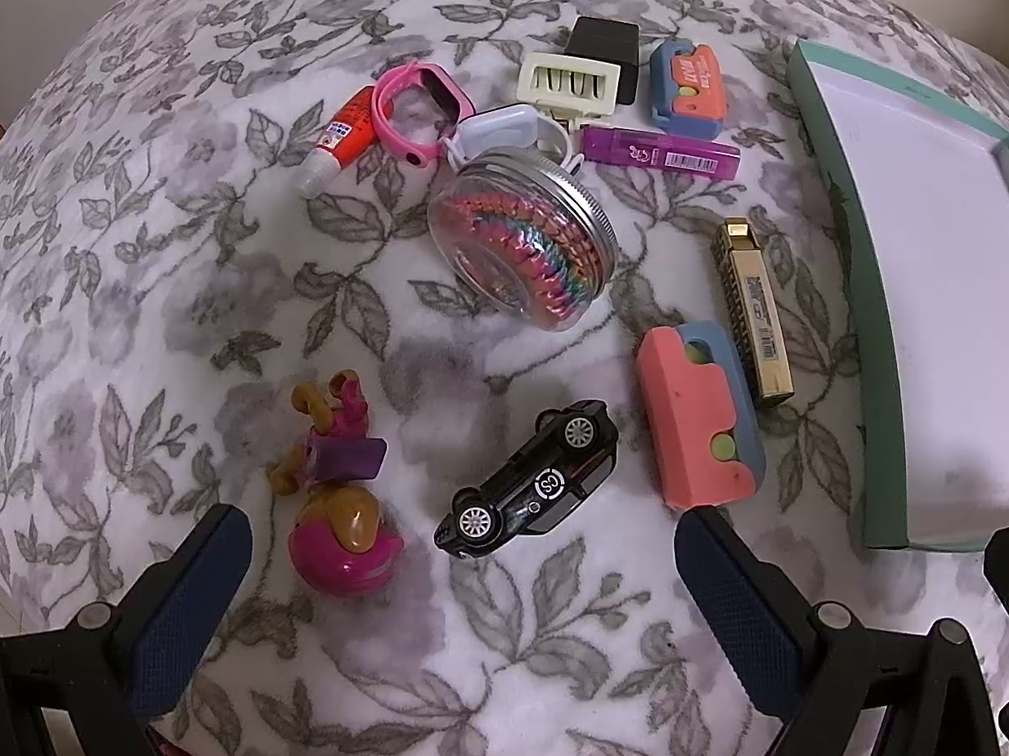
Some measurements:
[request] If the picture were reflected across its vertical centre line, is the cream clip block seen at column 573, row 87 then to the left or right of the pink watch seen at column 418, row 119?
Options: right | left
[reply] left
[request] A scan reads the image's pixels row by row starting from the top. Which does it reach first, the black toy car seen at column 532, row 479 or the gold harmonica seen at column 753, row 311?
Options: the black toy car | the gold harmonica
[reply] the gold harmonica
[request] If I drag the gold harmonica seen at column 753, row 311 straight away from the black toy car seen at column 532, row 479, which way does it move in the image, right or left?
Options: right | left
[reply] right
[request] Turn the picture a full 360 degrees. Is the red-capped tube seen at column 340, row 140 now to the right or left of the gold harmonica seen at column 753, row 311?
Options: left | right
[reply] left
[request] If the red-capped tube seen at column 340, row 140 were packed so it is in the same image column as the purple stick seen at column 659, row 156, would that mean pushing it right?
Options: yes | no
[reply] yes
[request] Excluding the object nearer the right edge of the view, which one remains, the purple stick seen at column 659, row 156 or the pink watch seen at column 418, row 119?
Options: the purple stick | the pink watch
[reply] the pink watch
